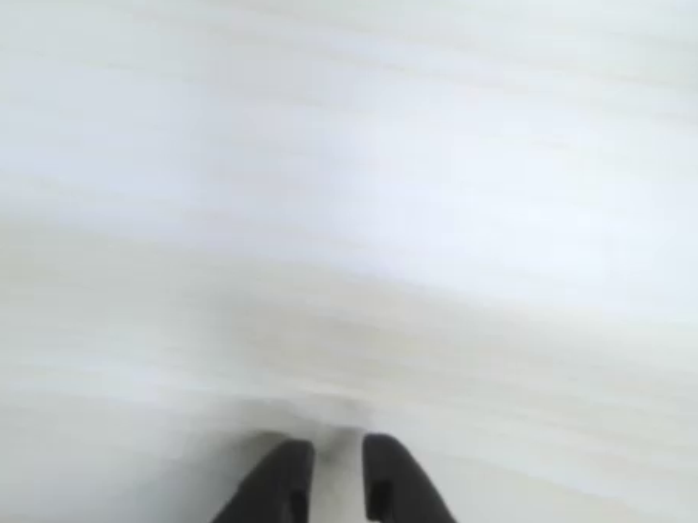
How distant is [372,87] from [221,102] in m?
0.04

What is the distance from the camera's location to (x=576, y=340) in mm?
147

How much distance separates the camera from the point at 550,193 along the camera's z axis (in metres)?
0.15

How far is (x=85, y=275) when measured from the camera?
0.12 metres

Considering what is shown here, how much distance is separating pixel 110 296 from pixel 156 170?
0.03m

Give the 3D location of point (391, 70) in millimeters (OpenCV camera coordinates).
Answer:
(10, -48, 140)

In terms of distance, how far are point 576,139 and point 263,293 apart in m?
0.09

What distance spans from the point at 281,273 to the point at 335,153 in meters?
0.03

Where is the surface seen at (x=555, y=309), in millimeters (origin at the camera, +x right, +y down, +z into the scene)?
(52, 12, 146)

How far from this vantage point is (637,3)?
15.3 centimetres

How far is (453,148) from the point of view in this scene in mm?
143

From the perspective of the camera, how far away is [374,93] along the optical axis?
139mm

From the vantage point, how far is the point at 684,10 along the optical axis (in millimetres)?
155

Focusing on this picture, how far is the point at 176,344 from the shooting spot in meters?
0.13

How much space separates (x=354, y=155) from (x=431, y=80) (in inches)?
1.05

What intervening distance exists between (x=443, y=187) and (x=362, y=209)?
2.1 cm

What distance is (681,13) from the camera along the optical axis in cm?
15.5

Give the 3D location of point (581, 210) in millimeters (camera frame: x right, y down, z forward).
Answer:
(58, -12, 148)
